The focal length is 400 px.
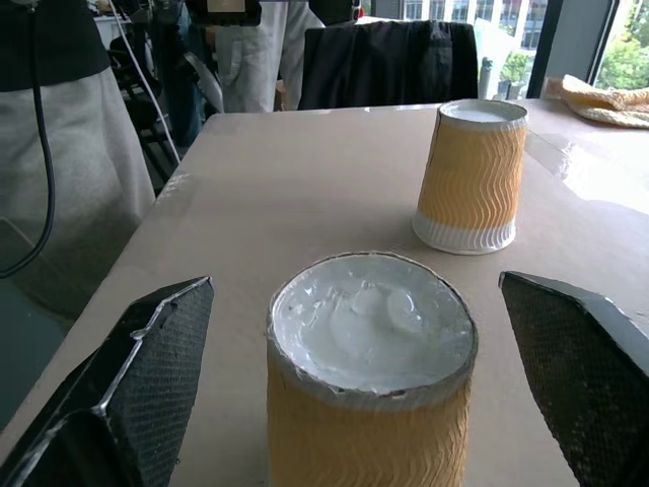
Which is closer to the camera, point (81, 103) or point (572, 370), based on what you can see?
point (572, 370)

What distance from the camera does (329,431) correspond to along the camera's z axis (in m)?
0.09

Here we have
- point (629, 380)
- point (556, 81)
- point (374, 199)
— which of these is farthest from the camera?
point (556, 81)

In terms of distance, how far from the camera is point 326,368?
9.0 centimetres

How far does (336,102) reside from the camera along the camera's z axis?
0.96 m

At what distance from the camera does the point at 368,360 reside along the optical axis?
0.09m

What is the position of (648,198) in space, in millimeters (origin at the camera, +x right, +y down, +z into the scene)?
(264, -36, 317)

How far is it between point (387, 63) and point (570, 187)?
684mm

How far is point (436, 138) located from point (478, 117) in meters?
0.03

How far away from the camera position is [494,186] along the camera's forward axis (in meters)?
0.24

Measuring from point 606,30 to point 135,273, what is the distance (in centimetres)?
141.9

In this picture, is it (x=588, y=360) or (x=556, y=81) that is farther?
(x=556, y=81)

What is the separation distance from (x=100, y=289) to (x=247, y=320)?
105mm

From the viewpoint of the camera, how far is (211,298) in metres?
0.10

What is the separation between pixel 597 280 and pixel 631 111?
0.38 meters

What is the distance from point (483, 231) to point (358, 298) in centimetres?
17.5

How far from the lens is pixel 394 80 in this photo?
92.2 centimetres

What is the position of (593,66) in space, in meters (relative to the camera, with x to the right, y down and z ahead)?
(0.809, -0.518, 1.164)

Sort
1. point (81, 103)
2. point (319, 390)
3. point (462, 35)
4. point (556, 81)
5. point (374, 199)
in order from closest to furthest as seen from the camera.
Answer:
point (319, 390) → point (374, 199) → point (81, 103) → point (556, 81) → point (462, 35)

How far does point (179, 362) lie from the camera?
0.08 m

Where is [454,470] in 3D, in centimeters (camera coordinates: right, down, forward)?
(3.5, 5.7, 10.1)

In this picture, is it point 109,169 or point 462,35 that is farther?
point 462,35

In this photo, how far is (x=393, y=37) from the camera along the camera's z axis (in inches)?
35.55
